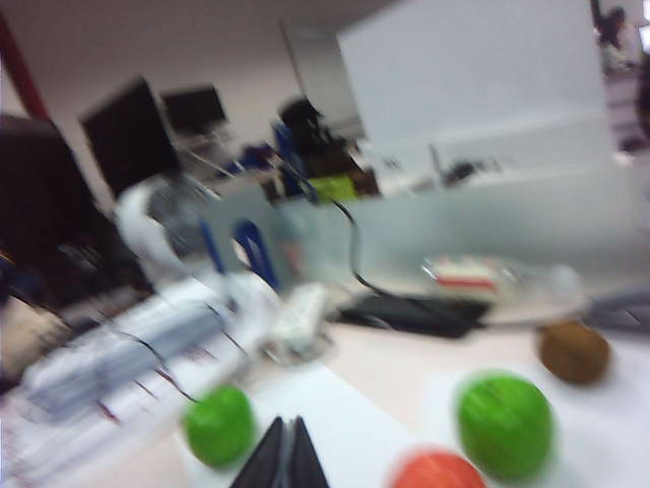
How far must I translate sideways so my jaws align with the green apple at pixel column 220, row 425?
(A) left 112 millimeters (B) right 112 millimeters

(A)

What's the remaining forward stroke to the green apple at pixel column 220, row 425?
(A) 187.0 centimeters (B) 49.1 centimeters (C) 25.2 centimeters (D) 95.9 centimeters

(C)

